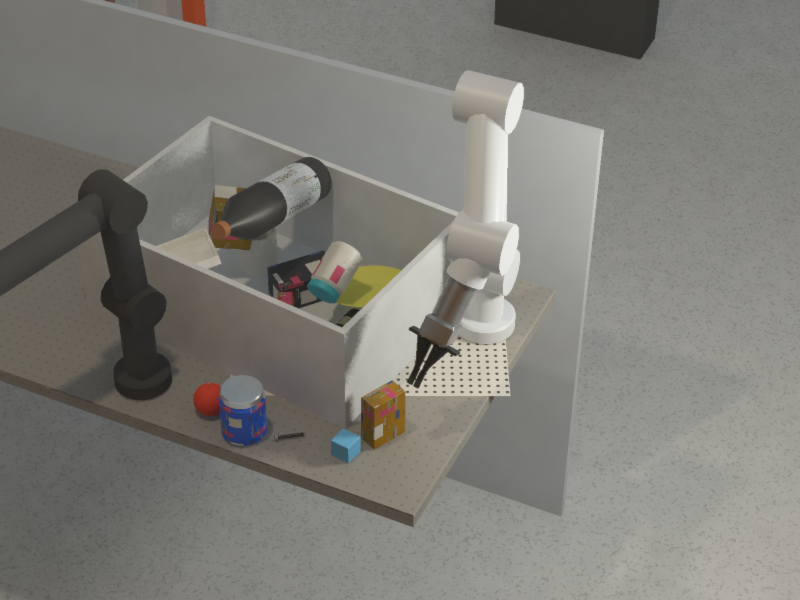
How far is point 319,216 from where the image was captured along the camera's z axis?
10.630 feet

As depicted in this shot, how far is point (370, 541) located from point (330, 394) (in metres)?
0.967

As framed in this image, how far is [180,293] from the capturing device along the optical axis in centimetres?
296.7

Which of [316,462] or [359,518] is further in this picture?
[359,518]

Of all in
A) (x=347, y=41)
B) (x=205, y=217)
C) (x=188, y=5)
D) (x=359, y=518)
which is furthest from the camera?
(x=347, y=41)

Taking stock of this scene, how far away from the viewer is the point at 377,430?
9.335 feet

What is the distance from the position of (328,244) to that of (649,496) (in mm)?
1112

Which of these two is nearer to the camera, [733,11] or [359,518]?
[359,518]

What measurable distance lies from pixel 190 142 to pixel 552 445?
1.094m

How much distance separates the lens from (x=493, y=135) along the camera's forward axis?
272.3cm

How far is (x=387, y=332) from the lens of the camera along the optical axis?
2917 mm

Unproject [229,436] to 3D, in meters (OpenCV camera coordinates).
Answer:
(-0.297, 0.237, 2.863)

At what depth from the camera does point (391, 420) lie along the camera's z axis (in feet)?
9.378

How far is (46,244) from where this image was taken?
2.627m

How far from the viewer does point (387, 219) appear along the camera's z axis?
10.288ft

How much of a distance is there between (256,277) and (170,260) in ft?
1.077

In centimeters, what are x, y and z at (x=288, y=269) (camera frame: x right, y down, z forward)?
(-21.3, -5.8, 314.8)

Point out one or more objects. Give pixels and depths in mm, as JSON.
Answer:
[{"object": "block", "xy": [345, 445], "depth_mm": 2827}, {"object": "box", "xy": [383, 414], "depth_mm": 2833}]
